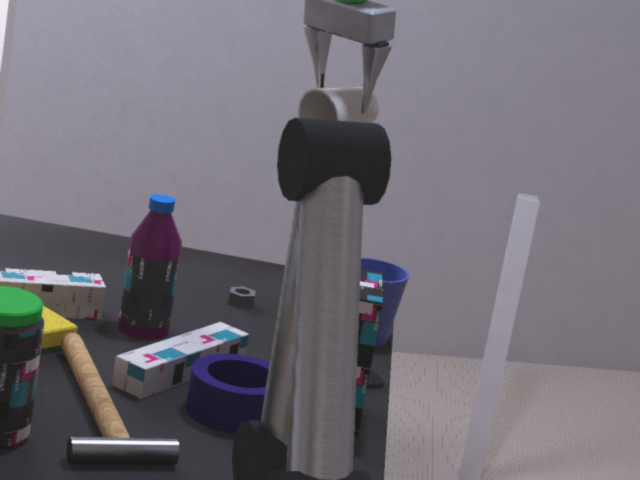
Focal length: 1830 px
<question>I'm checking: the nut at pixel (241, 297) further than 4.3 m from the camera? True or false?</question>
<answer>False.</answer>
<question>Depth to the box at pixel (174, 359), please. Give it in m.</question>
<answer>Approximately 2.04 m.</answer>
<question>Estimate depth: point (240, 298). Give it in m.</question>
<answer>Approximately 2.33 m.</answer>
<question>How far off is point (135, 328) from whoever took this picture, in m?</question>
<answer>Approximately 2.17 m.</answer>
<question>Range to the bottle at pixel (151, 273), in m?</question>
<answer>Approximately 2.15 m.</answer>
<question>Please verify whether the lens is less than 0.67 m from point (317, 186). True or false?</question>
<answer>False.</answer>
